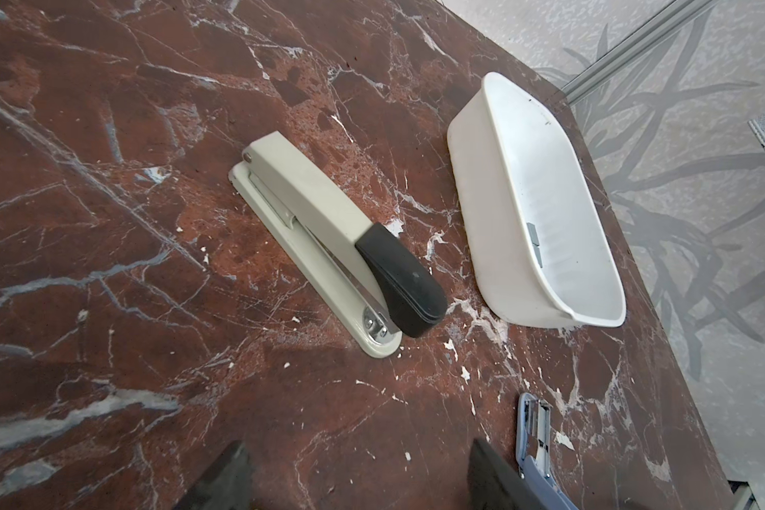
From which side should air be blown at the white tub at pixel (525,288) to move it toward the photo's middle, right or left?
Right
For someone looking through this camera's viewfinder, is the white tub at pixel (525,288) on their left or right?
Right
